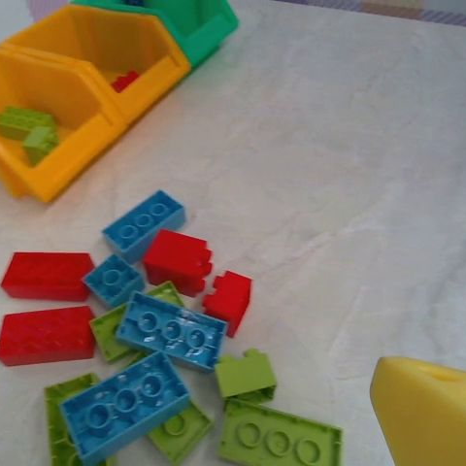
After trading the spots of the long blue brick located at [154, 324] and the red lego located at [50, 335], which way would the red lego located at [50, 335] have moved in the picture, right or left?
right
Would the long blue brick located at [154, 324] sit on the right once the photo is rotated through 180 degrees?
yes
